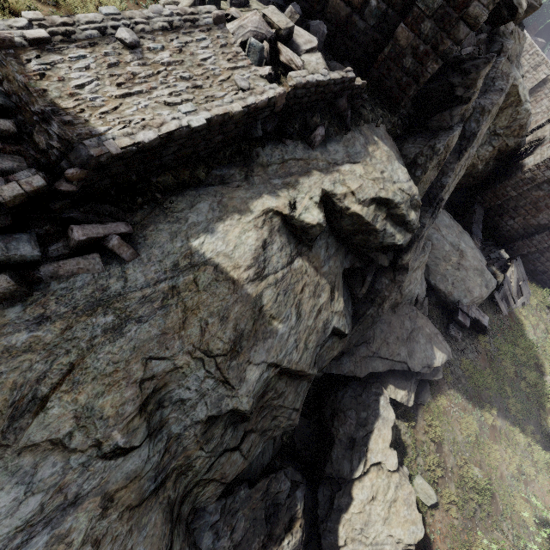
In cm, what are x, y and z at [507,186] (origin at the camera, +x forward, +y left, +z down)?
(1847, -1561, -597)

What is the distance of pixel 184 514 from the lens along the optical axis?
3932 millimetres

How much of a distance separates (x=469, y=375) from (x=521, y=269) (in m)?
10.2

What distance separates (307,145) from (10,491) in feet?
21.7

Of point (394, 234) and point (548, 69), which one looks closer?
point (394, 234)

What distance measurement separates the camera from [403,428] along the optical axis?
11445mm

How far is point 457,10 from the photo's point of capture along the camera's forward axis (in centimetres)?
567

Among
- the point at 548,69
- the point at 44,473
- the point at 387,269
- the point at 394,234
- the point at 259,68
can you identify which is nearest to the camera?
the point at 44,473

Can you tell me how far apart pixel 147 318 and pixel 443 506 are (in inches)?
547

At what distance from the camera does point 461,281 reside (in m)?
15.4

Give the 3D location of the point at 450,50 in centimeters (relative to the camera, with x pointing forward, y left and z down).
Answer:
(616, -394, -504)

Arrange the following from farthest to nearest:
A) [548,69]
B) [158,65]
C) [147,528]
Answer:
[548,69] > [158,65] > [147,528]

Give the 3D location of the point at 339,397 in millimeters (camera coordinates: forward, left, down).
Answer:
(9562, -2226, 4258)

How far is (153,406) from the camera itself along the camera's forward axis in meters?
3.39

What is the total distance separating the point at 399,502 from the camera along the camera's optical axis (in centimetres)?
787

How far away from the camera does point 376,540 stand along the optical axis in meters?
7.45

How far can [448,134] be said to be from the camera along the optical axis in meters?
7.71

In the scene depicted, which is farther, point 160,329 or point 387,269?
point 387,269

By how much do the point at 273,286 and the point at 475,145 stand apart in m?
12.1

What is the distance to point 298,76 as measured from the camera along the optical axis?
4.89m

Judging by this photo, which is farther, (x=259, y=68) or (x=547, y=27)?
(x=547, y=27)

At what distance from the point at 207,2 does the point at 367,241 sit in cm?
587

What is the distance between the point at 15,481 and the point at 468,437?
16354 mm
